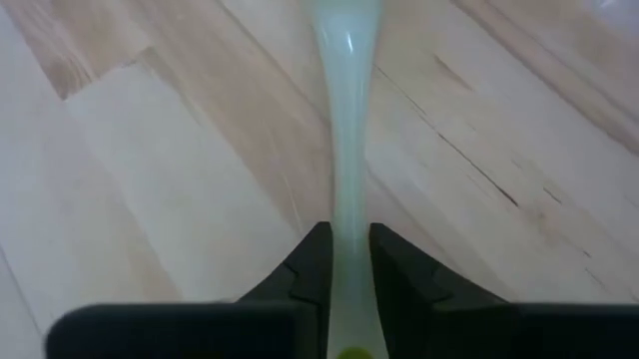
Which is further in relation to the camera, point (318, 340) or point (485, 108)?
point (485, 108)

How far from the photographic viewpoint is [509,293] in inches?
3.85

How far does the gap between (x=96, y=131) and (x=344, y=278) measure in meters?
0.103

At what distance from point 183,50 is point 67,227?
0.074 metres

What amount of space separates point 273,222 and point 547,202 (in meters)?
0.085

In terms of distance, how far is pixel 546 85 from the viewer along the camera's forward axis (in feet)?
0.344

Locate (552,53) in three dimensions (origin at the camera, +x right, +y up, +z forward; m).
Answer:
(0.079, 0.043, 0.108)

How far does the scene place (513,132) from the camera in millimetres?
101

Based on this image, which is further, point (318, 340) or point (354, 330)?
point (354, 330)

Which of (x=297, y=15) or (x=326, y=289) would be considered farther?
(x=297, y=15)

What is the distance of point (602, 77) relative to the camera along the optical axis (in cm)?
10.8

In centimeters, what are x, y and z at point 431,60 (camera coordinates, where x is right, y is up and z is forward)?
(3.7, 4.0, 10.7)

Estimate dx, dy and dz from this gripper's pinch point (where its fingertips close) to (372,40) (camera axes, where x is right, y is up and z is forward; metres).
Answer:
(0.008, 0.066, 0.000)

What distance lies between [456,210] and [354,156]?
3.5cm

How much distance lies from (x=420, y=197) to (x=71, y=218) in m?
0.118

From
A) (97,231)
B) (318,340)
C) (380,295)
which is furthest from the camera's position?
(97,231)

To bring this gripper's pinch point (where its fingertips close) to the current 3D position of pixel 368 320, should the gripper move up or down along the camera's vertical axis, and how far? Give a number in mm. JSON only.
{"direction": "down", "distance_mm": 21}

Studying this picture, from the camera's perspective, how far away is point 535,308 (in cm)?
3.5

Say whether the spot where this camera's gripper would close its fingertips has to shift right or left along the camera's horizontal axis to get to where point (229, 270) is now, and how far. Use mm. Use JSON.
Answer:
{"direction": "left", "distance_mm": 38}

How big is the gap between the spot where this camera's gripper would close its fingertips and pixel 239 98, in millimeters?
60

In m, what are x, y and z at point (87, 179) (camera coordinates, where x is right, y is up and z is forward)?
(-0.082, 0.001, 0.114)

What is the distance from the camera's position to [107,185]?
11.1cm

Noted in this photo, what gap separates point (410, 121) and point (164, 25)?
3.74 inches

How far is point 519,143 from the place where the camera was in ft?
0.330

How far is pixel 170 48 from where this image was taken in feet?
0.380

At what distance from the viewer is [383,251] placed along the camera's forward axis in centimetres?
8.5

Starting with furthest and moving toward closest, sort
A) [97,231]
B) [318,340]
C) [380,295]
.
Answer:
[97,231], [380,295], [318,340]
